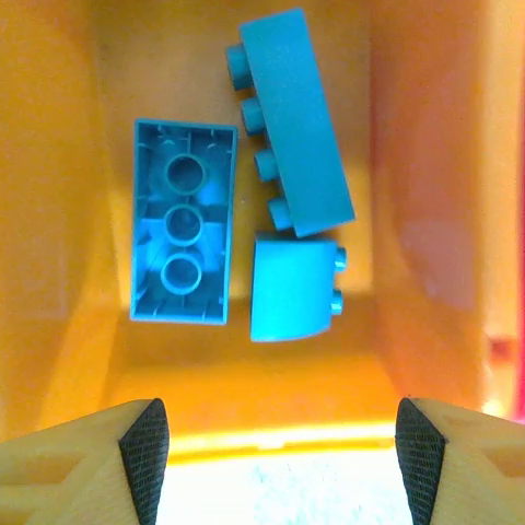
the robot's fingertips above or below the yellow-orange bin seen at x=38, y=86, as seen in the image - Below
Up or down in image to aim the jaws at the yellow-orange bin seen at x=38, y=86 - Up
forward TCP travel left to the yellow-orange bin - 5 centimetres
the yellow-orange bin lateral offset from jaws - Left by 6 centimetres
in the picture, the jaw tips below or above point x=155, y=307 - Below
